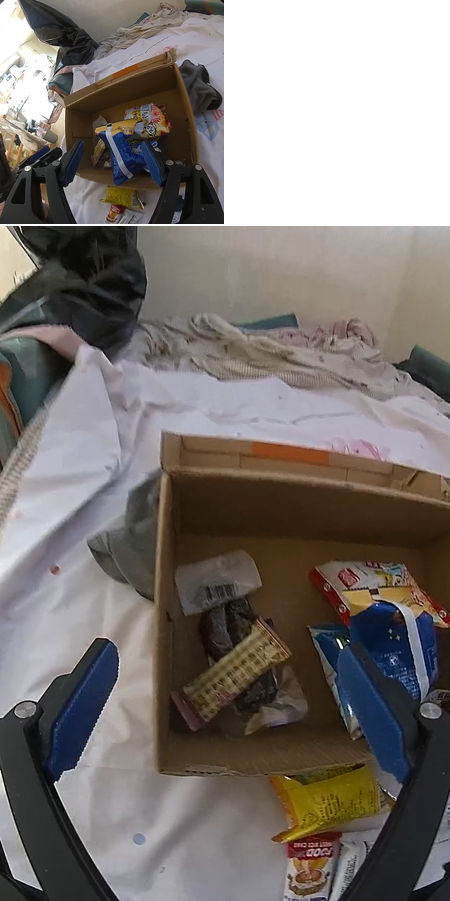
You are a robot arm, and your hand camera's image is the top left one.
Between the red-and-yellow snack bag near (149, 120) and the black plastic bag near (65, 34), the one more in the foreground is the red-and-yellow snack bag.
The z-distance from the camera to the grey cloth near (201, 89) is 17 centimeters.
Straight-line distance, the grey cloth near (201, 89) to point (65, 56): 80 centimeters.
Relative to the camera, point (157, 91) sits at a depth of 23 centimeters.
